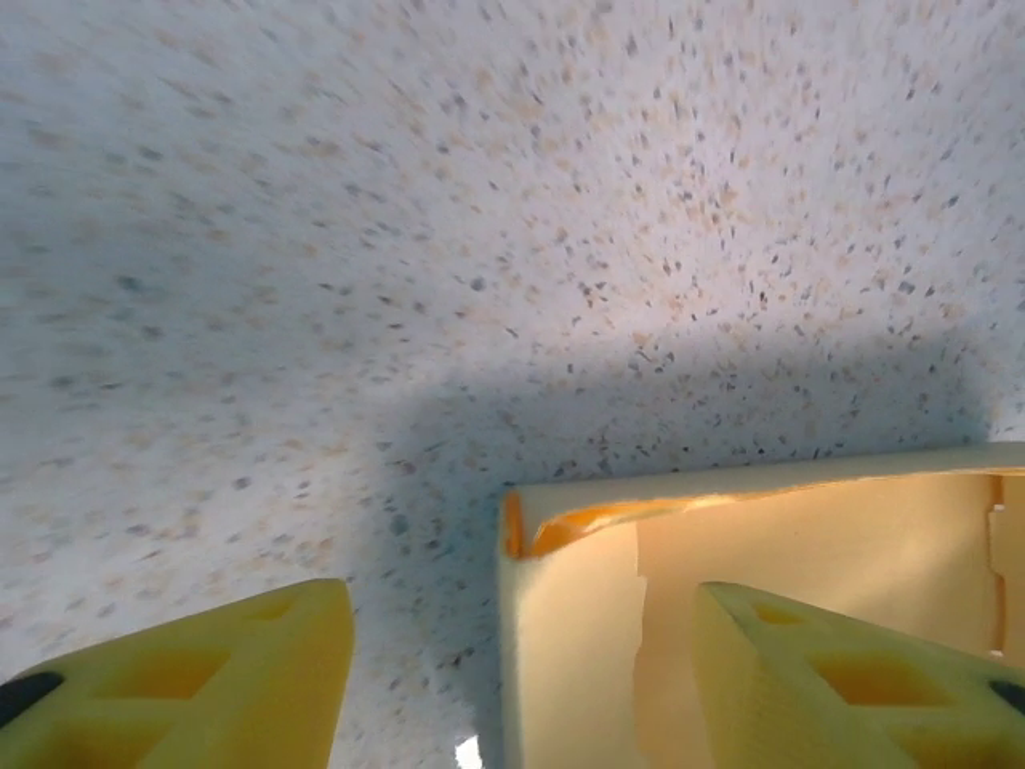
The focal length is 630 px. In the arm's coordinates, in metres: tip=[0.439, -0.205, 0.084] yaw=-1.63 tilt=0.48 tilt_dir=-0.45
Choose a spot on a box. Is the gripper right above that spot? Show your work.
Box: pixel (905, 543)
Spot straight below the gripper: (490, 548)
Offset right in the picture ≈ 0.125 m
Offset up in the picture ≈ -0.015 m
Picture right, in the arm's axes = (cos(yaw), sin(yaw)) = (cos(-1.63), sin(-1.63)) = (-0.059, -0.998)
Picture up, in the arm's axes = (-sin(yaw), cos(yaw)) = (0.998, -0.059)
Move = offset right × picture right + offset up × picture up = 0.125 × (-0.059, -0.998) + (-0.015) × (0.998, -0.059) = (-0.022, -0.124) m
New position = tip + move = (0.439, -0.205) + (-0.022, -0.124) = (0.417, -0.329) m
Distance to move = √((-0.022)² + (-0.124)²) = 0.126 m
Lined up (within 0.02 m)? 0.126 ≥ 0.02, so no
